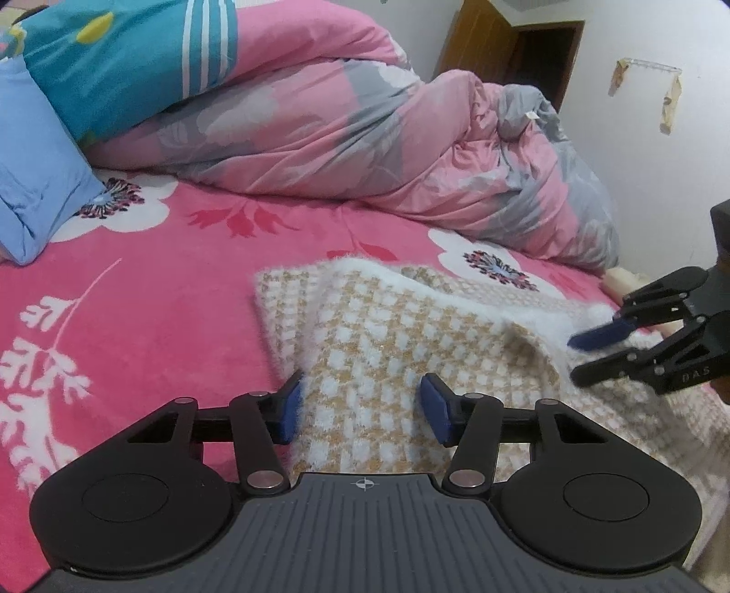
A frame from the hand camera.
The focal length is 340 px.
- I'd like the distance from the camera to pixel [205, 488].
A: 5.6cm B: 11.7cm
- A
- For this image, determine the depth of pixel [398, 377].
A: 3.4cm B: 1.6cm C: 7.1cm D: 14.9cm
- D
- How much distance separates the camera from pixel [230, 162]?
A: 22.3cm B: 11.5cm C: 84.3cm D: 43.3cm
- D
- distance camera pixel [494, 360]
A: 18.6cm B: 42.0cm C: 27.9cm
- A
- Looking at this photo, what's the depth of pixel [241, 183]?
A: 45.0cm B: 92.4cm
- A
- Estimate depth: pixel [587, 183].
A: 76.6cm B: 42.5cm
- A
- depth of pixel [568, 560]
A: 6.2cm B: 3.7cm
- B
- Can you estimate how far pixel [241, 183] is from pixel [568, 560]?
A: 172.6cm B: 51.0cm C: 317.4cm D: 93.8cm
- B
